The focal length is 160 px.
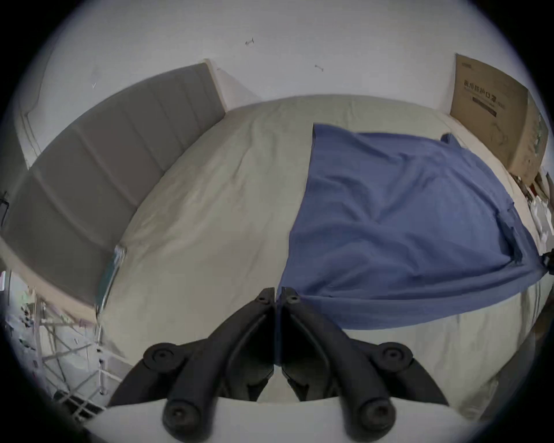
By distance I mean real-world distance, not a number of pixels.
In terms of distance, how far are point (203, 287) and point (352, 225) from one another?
0.212 m

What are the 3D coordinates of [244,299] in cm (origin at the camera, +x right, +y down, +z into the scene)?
(-3.9, 9.2, 18.0)

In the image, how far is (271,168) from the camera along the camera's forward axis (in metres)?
0.316

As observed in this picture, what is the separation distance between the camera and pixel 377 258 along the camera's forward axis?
0.164m

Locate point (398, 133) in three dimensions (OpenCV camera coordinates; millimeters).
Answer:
(337, -249, 332)

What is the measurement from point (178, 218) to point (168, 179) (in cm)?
22.5

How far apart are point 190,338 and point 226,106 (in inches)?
44.49

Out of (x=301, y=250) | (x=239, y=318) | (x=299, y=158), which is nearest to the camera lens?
(x=239, y=318)

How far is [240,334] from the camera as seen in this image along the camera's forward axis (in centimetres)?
6.0

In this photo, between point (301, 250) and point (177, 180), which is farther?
point (177, 180)

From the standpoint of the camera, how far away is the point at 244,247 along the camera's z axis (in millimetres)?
221

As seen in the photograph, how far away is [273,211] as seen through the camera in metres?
0.248

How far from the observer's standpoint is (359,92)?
0.658m

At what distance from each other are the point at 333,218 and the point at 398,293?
0.122 meters

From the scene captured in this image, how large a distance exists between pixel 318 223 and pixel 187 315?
21.4 cm

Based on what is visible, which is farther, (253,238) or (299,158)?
(299,158)

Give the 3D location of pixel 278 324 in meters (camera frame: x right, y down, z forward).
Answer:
(0.000, 0.062, 0.088)

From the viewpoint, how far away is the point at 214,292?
0.624 ft

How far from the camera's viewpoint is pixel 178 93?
1.497 feet

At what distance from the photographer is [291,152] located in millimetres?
339

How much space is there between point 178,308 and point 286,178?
0.274 metres

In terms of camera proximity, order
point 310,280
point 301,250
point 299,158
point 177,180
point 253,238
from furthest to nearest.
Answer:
point 177,180 > point 299,158 > point 253,238 > point 301,250 > point 310,280

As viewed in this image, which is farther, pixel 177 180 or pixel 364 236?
pixel 177 180
